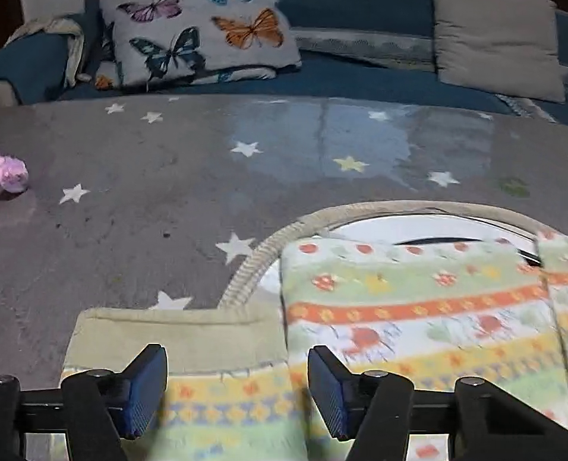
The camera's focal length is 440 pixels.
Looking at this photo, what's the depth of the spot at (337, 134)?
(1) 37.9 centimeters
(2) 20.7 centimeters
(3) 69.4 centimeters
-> (1) 37.9 centimeters
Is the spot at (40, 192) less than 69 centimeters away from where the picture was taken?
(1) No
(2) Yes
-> (2) Yes
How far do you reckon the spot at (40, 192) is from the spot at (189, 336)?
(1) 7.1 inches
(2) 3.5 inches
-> (1) 7.1 inches
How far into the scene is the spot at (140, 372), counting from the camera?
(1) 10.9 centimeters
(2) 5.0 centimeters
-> (1) 10.9 centimeters
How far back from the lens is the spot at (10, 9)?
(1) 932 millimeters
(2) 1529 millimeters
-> (2) 1529 millimeters
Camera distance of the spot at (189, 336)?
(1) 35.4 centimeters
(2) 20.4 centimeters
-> (2) 20.4 centimeters
